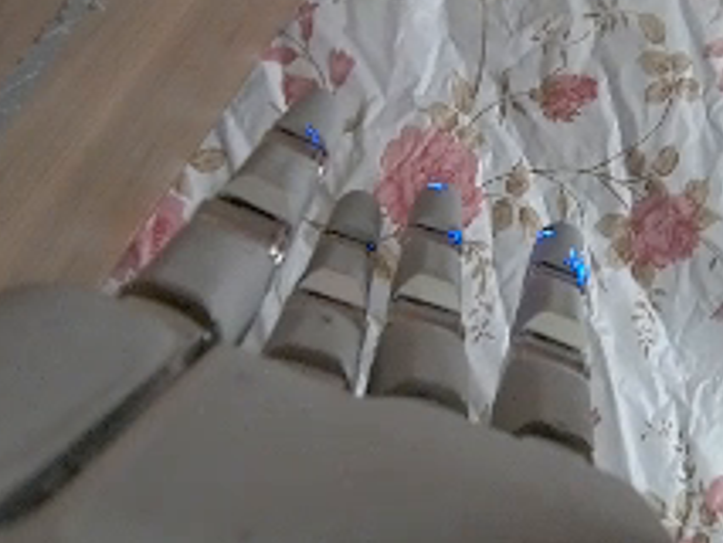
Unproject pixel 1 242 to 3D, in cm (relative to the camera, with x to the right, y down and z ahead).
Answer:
(-14.4, -1.2, 35.0)

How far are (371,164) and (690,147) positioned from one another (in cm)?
23.3

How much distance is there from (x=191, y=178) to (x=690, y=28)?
36.5 cm

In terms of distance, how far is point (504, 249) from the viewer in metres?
0.539

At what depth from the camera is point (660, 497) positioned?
54.0 centimetres

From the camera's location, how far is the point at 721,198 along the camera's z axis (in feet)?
1.714

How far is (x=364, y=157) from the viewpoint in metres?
0.533

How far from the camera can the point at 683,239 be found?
0.532 meters

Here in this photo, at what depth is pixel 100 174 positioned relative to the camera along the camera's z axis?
0.397m

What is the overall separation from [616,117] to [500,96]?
0.281ft

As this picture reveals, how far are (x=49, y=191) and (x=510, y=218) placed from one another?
0.989 feet

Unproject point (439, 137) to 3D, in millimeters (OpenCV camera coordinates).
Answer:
(58, -89, 535)

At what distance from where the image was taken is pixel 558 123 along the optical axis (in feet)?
1.752

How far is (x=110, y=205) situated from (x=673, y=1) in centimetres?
39.2

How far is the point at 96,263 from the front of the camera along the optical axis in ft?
1.613

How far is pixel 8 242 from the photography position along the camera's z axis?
35.6 cm

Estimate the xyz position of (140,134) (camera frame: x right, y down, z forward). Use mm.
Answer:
(-108, -66, 415)

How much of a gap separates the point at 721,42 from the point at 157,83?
0.386 m
